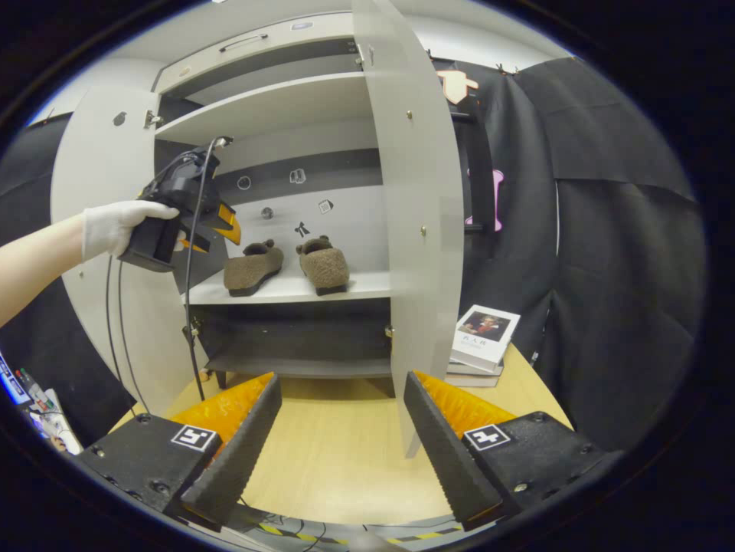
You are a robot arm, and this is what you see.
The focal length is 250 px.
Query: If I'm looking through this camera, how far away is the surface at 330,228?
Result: 0.656 m
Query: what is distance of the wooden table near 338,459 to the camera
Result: 0.336 m
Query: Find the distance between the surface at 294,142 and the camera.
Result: 0.566 m
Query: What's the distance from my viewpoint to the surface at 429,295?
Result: 0.186 m
